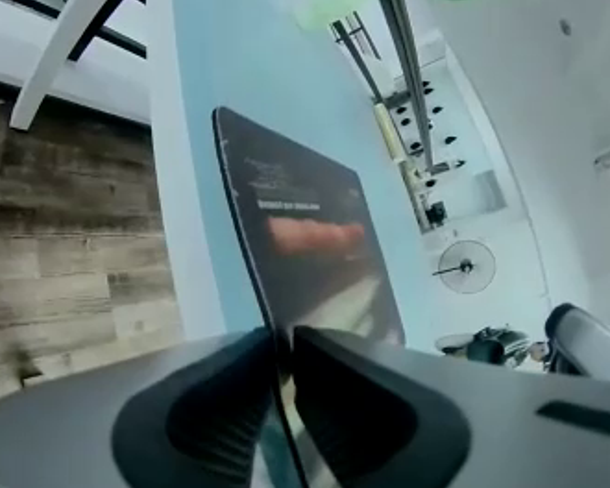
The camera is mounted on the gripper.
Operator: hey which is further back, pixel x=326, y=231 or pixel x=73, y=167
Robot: pixel x=73, y=167
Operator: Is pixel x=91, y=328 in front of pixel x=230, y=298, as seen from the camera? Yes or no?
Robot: no
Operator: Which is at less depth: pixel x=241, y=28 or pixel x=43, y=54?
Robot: pixel x=241, y=28
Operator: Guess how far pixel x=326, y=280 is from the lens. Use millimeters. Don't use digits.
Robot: one hundred sixty-four millimetres
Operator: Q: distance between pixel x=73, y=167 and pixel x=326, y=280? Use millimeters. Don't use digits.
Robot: eight hundred forty-five millimetres
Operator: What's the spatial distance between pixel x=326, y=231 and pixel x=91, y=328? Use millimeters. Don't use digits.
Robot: seven hundred forty-three millimetres
